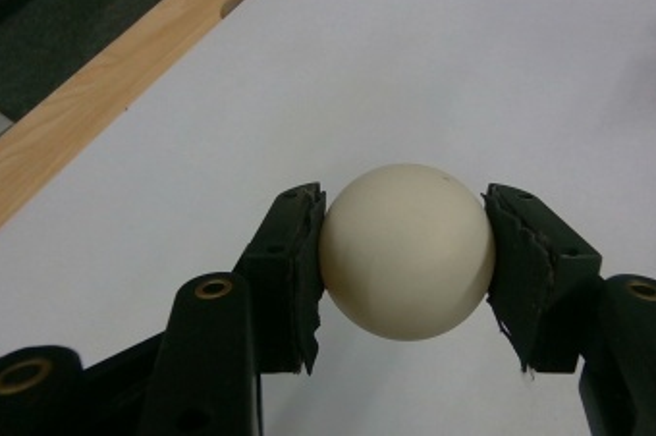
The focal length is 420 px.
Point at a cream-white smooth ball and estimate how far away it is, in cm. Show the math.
Pixel: (406, 238)
Edge pixels: (321, 251), (494, 251)
Size in the image = 494 - 321 = 173 px
Real size ~ 3.8 cm
Distance = focal length * real size / size in the image = 420 * 3.8 / 173 = 9.2 cm
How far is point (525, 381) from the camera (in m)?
0.215
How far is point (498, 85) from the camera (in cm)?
30.7
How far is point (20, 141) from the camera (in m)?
0.338
